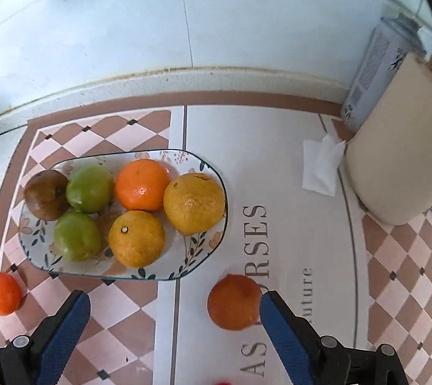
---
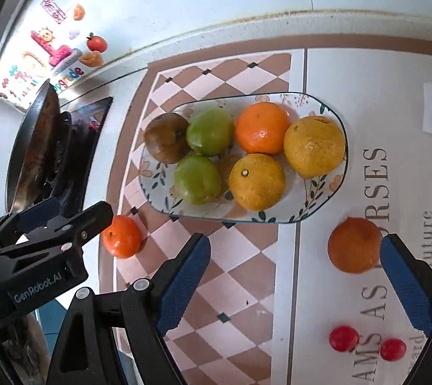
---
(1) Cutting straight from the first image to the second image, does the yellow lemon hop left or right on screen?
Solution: Right
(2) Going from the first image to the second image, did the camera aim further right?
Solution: No
